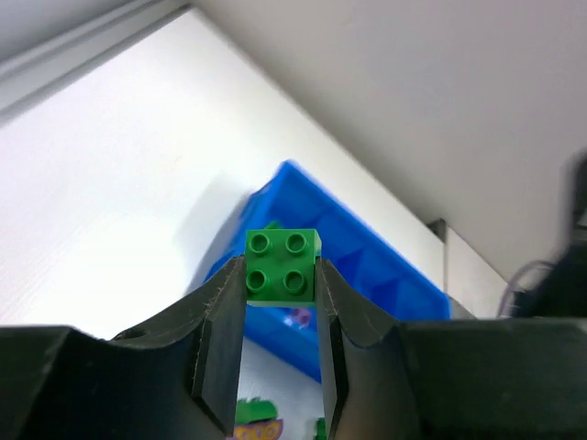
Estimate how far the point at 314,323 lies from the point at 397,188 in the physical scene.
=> About 438 millimetres, straight-line.
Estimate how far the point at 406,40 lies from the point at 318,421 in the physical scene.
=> About 583 millimetres, straight-line.
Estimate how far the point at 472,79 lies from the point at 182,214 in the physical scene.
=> About 527 millimetres, straight-line.
